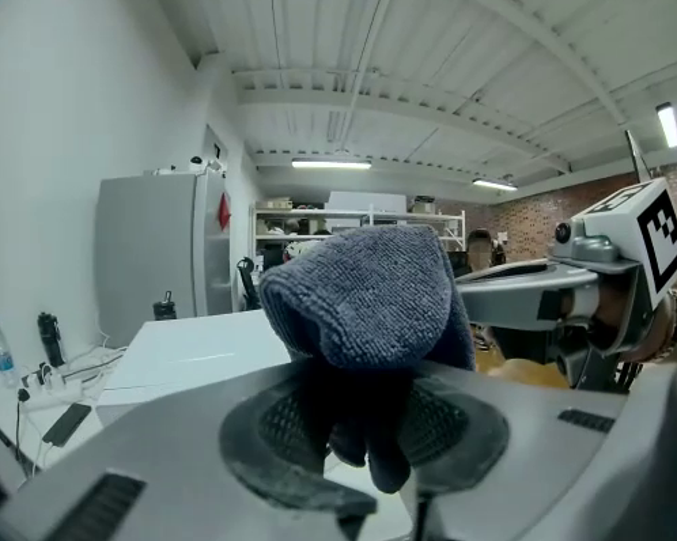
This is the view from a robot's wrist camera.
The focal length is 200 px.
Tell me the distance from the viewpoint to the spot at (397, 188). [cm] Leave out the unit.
383

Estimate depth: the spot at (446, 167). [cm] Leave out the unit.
356

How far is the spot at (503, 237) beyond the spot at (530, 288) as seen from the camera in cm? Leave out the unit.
399

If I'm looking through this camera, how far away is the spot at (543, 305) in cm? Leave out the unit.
9

